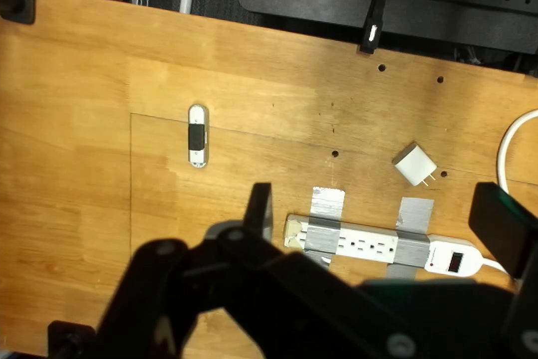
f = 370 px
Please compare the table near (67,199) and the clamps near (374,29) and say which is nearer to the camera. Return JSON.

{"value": "clamps"}

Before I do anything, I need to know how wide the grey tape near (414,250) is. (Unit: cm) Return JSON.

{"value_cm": 4.7}

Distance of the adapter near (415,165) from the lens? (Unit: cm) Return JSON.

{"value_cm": 50.5}

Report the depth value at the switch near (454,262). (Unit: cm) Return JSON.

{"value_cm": 53.4}

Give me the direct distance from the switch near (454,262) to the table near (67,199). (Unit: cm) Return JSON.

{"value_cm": 60.5}

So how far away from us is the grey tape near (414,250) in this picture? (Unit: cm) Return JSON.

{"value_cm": 53.1}

